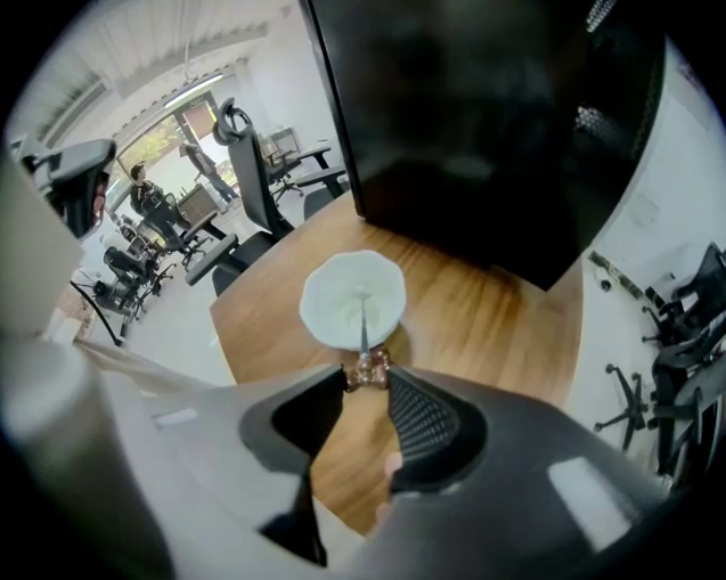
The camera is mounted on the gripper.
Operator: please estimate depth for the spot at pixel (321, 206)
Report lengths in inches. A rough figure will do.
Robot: about 39 inches
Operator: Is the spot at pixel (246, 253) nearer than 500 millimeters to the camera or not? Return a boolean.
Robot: false
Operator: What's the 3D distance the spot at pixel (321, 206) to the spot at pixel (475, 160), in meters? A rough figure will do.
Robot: about 1.00 meters
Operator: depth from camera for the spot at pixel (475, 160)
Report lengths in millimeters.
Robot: about 134 millimeters
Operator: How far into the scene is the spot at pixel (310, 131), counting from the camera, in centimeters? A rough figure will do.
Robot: about 225 centimeters
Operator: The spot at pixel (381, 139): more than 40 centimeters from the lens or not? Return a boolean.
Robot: false
